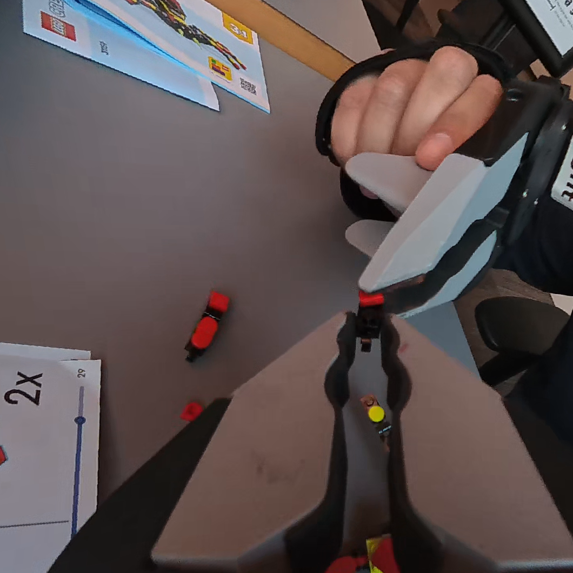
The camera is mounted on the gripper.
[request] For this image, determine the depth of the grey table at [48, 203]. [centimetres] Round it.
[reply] 22cm.
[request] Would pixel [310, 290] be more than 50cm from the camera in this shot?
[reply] No.
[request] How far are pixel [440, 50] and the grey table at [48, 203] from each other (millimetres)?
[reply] 187mm.
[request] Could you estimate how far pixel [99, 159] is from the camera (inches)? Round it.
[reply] 10in.
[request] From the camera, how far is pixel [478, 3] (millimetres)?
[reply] 1538mm.
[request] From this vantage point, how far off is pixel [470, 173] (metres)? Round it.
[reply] 0.15m.
